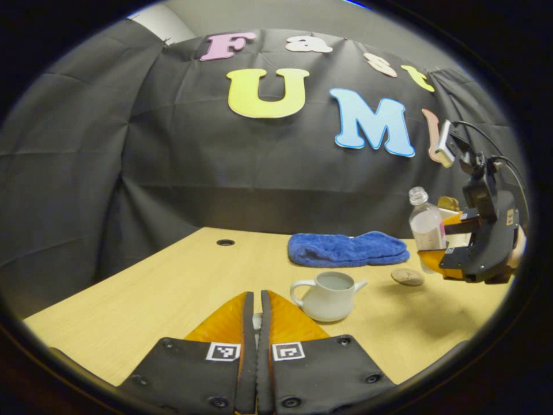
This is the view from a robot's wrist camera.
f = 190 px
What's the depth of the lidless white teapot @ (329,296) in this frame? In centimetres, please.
Around 22.4cm.

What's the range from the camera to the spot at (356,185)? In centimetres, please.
Around 66.1cm.

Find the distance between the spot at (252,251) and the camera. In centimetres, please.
Around 50.6cm.

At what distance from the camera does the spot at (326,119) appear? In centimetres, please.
Around 63.0cm.

